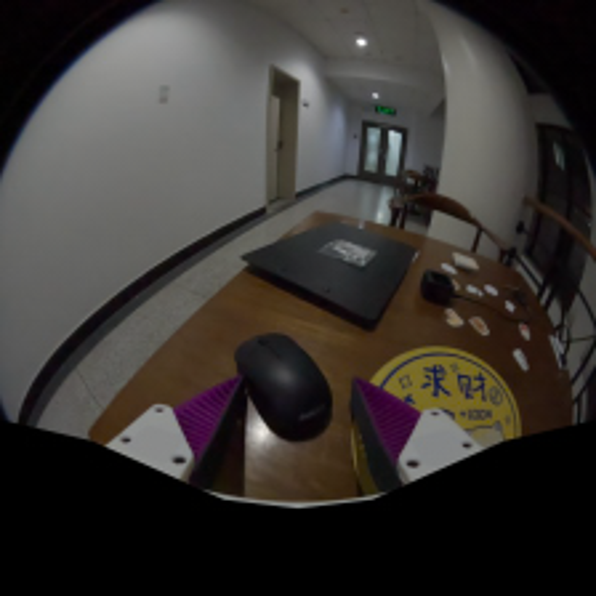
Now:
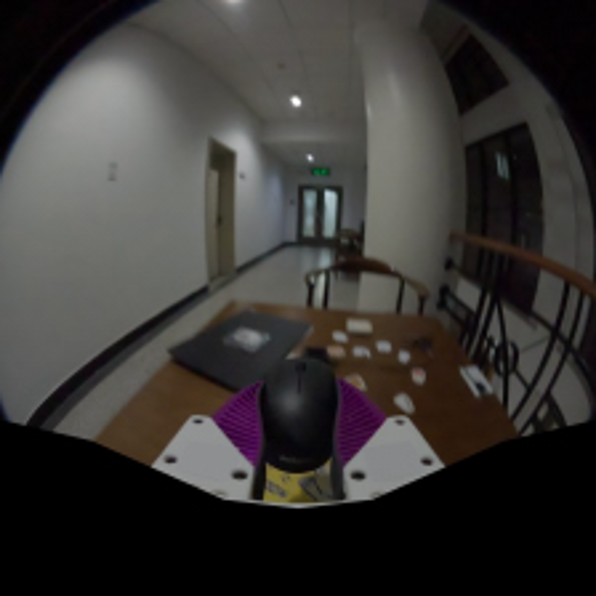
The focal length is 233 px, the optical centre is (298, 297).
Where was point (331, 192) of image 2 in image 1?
[395, 133]
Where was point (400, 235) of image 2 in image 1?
[479, 184]
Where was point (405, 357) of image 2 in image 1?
[511, 308]
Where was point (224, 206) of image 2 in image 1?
[286, 131]
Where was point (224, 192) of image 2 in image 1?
[287, 118]
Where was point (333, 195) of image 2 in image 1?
[398, 135]
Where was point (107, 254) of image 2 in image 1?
[157, 172]
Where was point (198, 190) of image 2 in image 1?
[259, 113]
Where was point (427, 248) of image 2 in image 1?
[503, 205]
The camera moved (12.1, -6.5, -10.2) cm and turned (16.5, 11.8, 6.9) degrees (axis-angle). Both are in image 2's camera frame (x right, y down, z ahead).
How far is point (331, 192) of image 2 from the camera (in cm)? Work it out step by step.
In image 1: (395, 133)
Lens distortion: too large to triangulate
Estimated depth ≈ 675.1 cm
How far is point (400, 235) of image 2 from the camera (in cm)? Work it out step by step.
In image 1: (479, 184)
Lens distortion: too large to triangulate
Estimated depth ≈ 148.8 cm
